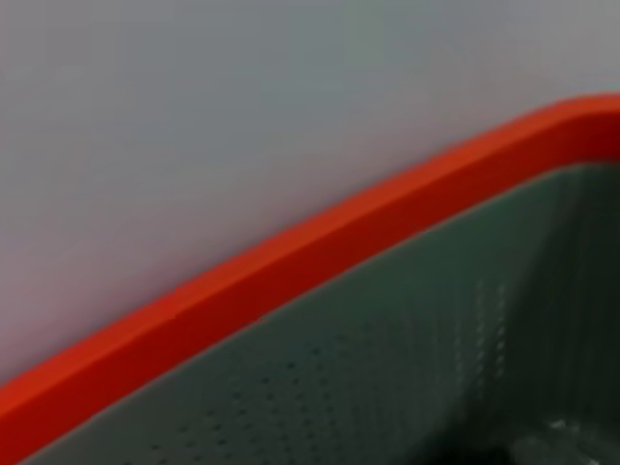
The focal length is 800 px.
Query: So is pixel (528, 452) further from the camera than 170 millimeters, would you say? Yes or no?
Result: yes
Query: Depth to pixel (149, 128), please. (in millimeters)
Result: about 222 millimeters
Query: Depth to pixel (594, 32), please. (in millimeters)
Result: about 294 millimeters
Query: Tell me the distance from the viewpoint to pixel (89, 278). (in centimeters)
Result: about 24.5 centimeters
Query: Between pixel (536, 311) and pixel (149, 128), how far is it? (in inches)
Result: about 7.3 inches
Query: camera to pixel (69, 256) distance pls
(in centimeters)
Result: about 23.5 centimeters
